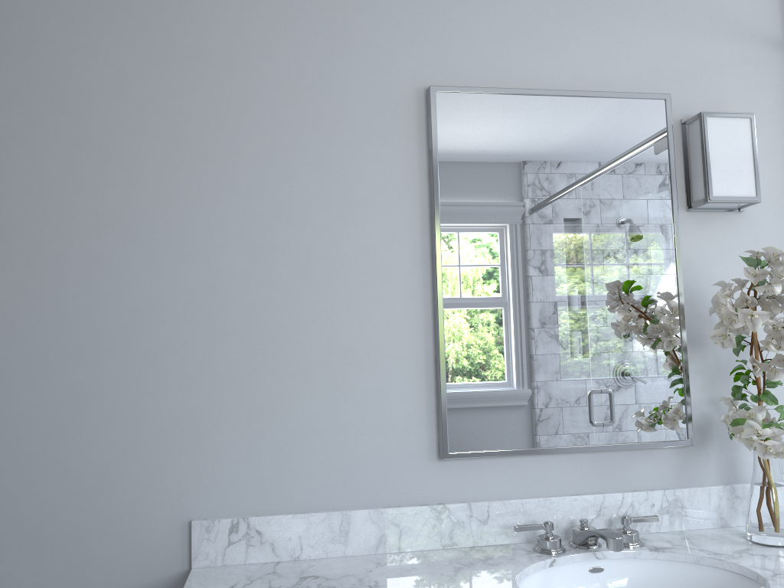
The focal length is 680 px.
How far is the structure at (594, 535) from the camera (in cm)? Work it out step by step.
Opposite edges: (514, 531), (658, 520)
Actual size ~ 35.8 cm
Size in the image = sqrt((658 - 514)**2 + (531 - 520)**2) = 144 px
Depth = focal length * actual size / size in the image = 680 * 35.8 / 144 = 169.1 cm
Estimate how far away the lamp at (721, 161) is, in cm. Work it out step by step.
Opposite edges: (721, 112), (721, 210)
Actual size ~ 27.3 cm
Size in the image = 210 - 112 = 98 px
Depth = focal length * actual size / size in the image = 680 * 27.3 / 98 = 189.4 cm
